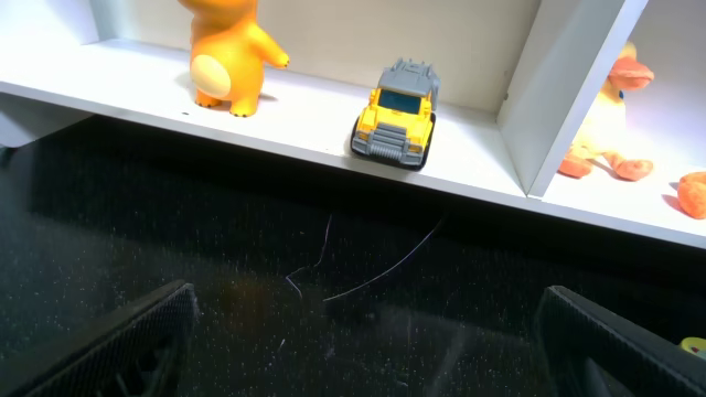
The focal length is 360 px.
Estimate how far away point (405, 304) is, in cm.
30.4
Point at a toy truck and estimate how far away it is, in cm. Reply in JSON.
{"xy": [397, 110], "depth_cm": 27.1}
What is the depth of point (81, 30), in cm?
44.4
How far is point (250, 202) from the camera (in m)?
0.392
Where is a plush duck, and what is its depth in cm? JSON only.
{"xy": [618, 115], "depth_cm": 33.0}
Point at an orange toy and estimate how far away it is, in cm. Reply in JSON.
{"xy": [226, 60], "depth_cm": 30.4}
